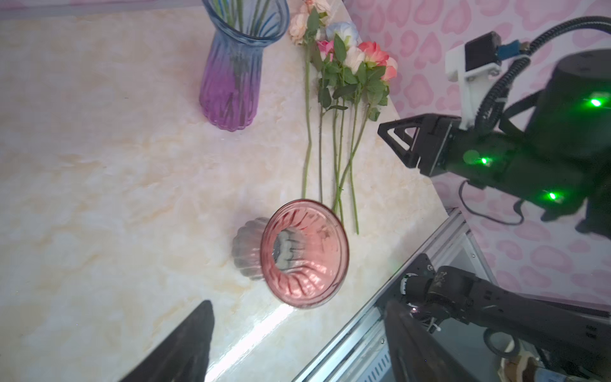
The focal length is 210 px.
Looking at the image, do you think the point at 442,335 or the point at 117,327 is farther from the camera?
the point at 442,335

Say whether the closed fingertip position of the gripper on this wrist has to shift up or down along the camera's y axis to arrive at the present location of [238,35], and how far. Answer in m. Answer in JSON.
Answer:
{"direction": "up", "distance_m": 0.204}

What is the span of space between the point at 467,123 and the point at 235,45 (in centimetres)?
29.3

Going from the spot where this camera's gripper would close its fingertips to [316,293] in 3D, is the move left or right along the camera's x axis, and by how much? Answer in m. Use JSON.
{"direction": "right", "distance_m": 0.020}

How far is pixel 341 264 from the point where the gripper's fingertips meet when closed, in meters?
0.147

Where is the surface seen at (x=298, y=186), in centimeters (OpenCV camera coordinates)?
(0.2, -0.9, 46.3)

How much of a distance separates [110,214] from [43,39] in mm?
284

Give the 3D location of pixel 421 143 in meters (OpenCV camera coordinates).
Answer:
(0.152, -0.055, 0.262)

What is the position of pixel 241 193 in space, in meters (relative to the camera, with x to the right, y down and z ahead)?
(-0.109, 0.004, 0.413)

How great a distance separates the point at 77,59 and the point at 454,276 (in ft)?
2.468

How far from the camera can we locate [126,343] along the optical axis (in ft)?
1.008

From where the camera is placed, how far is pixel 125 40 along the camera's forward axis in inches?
15.18

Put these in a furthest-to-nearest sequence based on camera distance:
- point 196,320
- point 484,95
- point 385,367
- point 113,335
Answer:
1. point 385,367
2. point 113,335
3. point 484,95
4. point 196,320

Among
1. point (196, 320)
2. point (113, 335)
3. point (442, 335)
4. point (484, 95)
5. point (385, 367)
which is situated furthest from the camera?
point (442, 335)

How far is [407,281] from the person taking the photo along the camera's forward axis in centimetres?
49.6

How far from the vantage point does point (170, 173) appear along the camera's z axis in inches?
14.65

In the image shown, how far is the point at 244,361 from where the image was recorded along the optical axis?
360 mm

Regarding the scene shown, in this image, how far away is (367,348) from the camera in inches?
17.65

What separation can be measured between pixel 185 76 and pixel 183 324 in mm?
456

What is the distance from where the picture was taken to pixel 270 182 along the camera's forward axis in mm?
441

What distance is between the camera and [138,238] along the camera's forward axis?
0.337m

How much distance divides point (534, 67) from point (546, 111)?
0.424 metres

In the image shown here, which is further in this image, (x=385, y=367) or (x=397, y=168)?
(x=397, y=168)

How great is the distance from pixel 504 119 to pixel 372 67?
425 millimetres

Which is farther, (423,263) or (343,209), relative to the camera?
(423,263)

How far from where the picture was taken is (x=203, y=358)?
0.279ft

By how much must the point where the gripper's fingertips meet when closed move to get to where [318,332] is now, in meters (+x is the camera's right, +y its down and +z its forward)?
(0.042, 0.208, 0.325)
